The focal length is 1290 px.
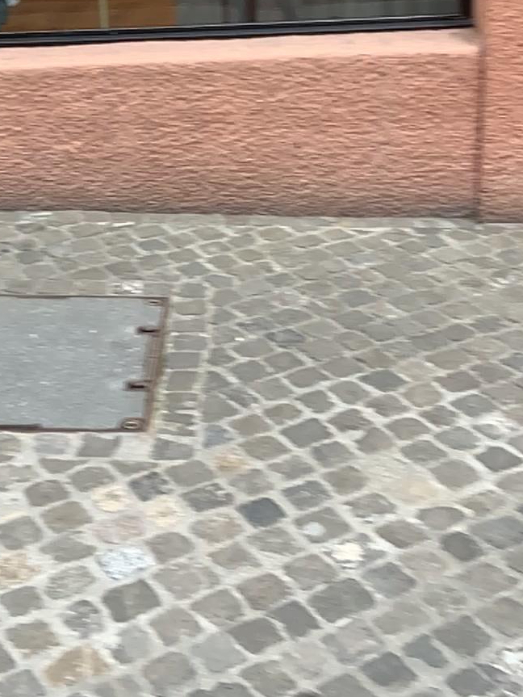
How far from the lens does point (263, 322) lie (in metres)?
3.37

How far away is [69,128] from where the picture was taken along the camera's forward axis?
13.2 feet

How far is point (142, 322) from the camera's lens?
336 centimetres

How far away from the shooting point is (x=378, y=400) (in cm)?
301

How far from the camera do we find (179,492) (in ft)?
8.76

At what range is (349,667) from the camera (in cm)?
220

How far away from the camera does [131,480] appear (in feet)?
8.88

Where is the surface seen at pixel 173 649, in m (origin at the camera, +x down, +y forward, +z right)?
(0.51, 2.24, -0.15)

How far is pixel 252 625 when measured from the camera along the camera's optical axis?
230 centimetres

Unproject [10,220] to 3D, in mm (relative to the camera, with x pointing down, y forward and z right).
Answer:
(-405, 4016, -793)

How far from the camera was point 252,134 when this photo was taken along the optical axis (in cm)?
406
